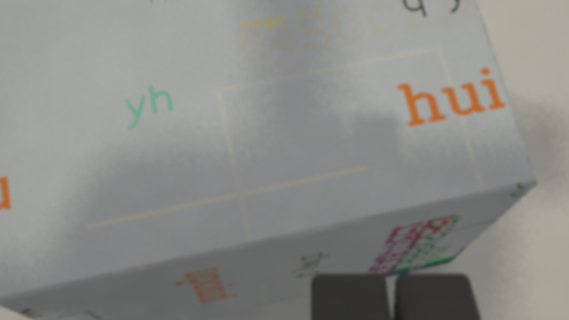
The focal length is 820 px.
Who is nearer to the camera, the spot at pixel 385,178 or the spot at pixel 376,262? The spot at pixel 385,178, I think.
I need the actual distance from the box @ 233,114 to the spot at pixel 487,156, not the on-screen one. Around 5.3 cm.
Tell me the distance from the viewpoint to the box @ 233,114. 16.9 cm or so.
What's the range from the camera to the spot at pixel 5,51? 17.3 cm or so.
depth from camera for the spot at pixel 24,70 About 17.2 cm.
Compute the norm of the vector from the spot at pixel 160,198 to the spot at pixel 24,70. 4.0 cm
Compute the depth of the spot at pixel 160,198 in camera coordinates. I'd estimate 16.4 cm.
